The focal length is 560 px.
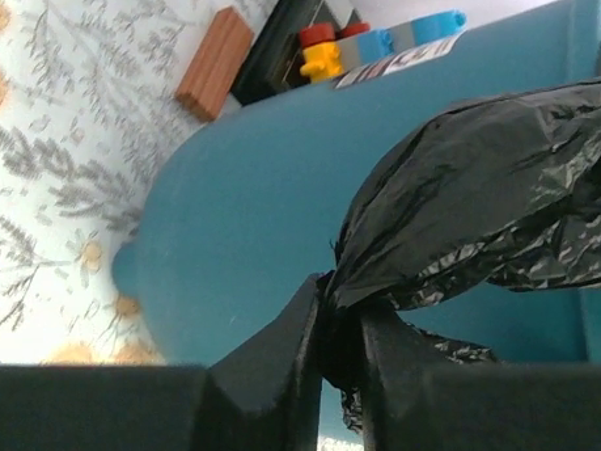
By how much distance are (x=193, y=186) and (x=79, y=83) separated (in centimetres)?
10.0

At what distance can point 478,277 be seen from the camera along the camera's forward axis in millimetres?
116

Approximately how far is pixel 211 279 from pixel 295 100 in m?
0.101

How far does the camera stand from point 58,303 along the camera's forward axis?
0.317 meters

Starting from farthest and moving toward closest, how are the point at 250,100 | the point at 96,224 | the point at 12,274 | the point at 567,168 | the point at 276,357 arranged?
1. the point at 250,100
2. the point at 96,224
3. the point at 12,274
4. the point at 567,168
5. the point at 276,357

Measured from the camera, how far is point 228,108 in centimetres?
42.9

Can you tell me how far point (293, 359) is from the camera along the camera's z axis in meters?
0.089

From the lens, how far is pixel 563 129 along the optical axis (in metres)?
0.117

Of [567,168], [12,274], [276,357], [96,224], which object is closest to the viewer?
[276,357]

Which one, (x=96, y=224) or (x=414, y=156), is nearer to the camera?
(x=414, y=156)

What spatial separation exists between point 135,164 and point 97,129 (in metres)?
0.032

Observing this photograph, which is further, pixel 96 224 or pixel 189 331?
pixel 96 224

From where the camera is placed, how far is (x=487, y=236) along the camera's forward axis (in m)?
0.112

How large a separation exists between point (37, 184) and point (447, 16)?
11.74 inches

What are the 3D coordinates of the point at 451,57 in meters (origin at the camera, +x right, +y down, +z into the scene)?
(0.063, -0.070, 0.228)

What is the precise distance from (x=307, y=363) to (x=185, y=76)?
1.092 feet

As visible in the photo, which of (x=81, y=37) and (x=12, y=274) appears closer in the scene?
(x=12, y=274)

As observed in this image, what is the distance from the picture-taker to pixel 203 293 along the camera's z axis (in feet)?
0.930

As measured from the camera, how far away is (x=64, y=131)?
326 millimetres

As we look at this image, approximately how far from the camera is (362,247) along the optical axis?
0.120 m

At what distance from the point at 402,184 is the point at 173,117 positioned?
0.957 feet

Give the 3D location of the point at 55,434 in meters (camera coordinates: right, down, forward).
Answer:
(-0.014, 0.012, 0.033)

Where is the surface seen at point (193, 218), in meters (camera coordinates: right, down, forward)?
(-0.054, -0.004, 0.292)
